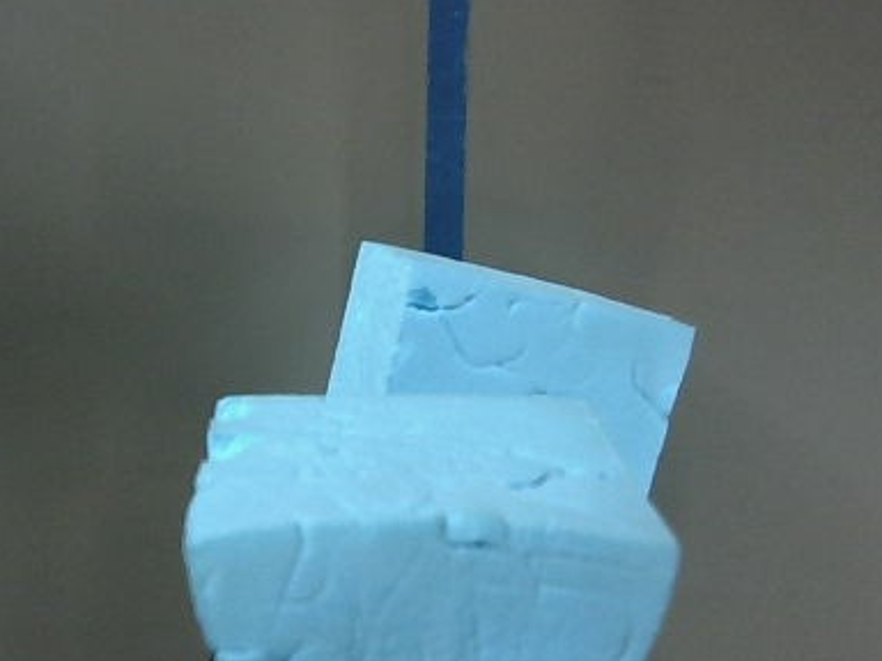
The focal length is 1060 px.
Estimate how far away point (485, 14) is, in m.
0.26
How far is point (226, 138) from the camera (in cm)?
25.5
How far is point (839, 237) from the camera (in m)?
0.27
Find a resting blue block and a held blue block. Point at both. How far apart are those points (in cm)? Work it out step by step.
Resting blue block: pixel (531, 366), depth ≈ 20.4 cm
Held blue block: pixel (430, 627), depth ≈ 13.2 cm
Difference across the image ≈ 3.8 cm
Depth difference = 20.4 − 13.2 = 7.2 cm
Total distance = √(difference across the image² + depth difference²) = √(3.8² + 7.2²) = 8.1 cm
